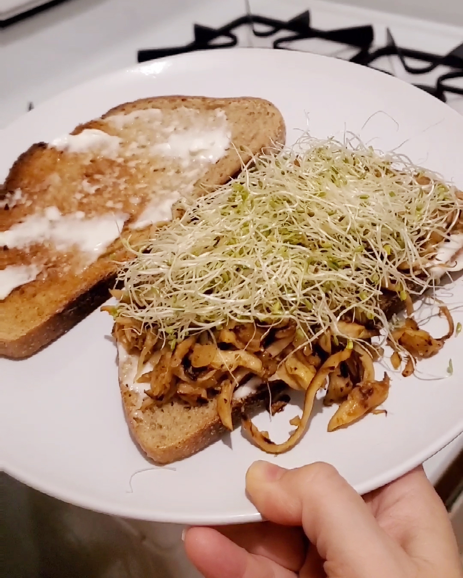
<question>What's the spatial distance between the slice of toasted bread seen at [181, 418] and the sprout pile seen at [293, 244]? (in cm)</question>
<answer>It's about 7.4 cm.</answer>
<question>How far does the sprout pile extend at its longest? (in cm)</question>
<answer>It's 12.8 cm long.</answer>
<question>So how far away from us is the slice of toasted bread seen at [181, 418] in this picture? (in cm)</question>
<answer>That's 29.5 cm.</answer>
